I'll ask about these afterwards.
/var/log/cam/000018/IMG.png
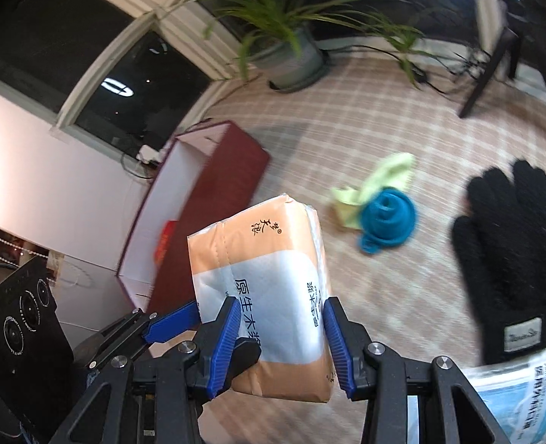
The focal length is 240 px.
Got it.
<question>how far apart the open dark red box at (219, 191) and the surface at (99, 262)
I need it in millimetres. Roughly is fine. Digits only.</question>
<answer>535</answer>
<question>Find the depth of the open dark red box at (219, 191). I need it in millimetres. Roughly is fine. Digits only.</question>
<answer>315</answer>
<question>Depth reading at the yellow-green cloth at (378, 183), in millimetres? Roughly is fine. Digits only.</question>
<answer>231</answer>
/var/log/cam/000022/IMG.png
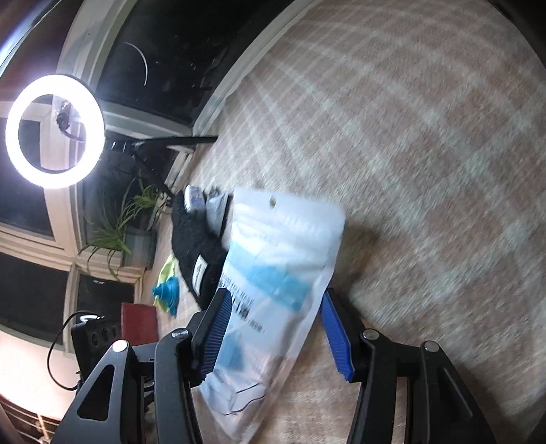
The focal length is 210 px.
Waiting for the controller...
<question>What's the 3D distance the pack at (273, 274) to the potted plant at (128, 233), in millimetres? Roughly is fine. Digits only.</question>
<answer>631</answer>
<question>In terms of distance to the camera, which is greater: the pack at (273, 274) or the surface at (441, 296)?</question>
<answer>pack at (273, 274)</answer>
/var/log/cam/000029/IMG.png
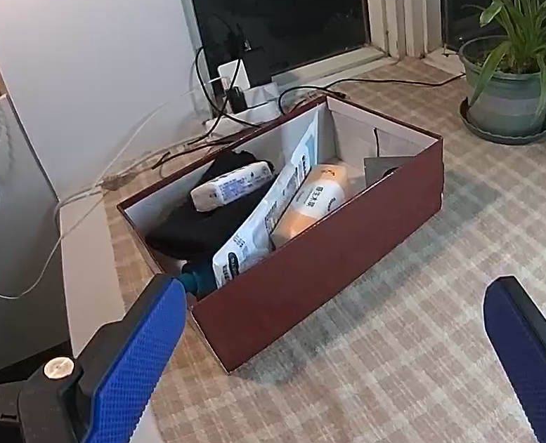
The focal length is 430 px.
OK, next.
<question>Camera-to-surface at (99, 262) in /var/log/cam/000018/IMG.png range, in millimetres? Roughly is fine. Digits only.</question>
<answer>562</answer>
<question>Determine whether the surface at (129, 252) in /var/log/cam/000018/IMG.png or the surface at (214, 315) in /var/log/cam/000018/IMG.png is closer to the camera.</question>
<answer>surface at (214, 315) in /var/log/cam/000018/IMG.png</answer>
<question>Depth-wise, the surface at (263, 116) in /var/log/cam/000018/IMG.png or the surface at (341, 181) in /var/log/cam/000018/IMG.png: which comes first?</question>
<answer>surface at (341, 181) in /var/log/cam/000018/IMG.png</answer>
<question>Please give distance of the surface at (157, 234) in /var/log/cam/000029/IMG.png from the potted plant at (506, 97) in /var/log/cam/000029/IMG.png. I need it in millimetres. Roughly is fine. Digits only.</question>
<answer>464</answer>
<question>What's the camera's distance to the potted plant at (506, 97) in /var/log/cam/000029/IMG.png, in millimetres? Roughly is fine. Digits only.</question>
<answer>500</answer>
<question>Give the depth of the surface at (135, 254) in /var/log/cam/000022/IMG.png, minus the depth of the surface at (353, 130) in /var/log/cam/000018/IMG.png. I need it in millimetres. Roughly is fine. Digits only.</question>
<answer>267</answer>
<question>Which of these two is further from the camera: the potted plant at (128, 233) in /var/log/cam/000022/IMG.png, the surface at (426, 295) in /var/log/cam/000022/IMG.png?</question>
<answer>potted plant at (128, 233) in /var/log/cam/000022/IMG.png</answer>
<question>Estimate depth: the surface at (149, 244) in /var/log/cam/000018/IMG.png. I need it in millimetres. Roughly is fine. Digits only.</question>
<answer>424</answer>
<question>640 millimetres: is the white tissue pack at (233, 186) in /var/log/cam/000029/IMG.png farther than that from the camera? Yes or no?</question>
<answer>no</answer>
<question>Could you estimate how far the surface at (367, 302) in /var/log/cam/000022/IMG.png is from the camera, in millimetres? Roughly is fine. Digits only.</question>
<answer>99</answer>
